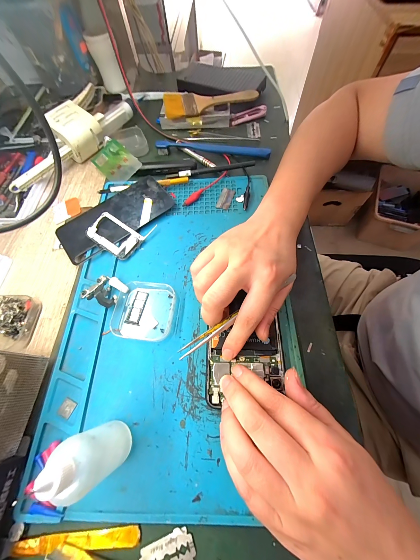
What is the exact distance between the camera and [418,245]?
1.01 m

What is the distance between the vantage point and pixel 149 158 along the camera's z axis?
1.159ft

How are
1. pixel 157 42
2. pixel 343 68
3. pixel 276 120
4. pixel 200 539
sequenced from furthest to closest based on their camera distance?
pixel 157 42 → pixel 343 68 → pixel 276 120 → pixel 200 539

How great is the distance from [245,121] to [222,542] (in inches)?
21.18

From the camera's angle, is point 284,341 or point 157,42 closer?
point 284,341

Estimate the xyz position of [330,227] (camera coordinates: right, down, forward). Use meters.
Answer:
(0.681, -0.300, 1.162)

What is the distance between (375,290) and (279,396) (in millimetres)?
391

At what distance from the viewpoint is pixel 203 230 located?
0.907 feet

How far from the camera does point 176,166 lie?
0.32 metres

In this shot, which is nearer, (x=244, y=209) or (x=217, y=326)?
(x=217, y=326)

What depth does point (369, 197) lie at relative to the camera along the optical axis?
951mm

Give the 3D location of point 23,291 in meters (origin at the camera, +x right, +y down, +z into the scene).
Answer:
(-0.233, 0.014, 0.255)

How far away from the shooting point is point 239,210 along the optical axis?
28.8 centimetres

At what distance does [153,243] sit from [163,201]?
66 mm

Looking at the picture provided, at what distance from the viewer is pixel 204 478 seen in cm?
17.0

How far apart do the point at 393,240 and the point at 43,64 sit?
1.42 m

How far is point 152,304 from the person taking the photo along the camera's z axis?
0.23 meters

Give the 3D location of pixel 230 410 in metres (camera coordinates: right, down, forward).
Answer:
(0.017, 0.106, 0.165)

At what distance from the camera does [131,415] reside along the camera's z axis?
192 mm

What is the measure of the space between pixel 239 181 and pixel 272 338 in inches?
9.15

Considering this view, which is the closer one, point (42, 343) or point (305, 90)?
point (42, 343)

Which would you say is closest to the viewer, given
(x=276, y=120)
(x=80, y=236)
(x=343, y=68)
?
(x=80, y=236)

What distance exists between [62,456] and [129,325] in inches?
4.55
